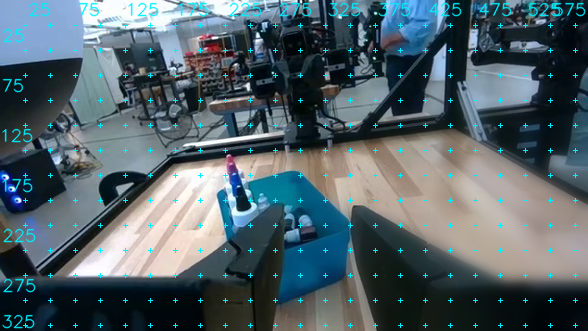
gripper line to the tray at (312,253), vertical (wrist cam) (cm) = down 12.8
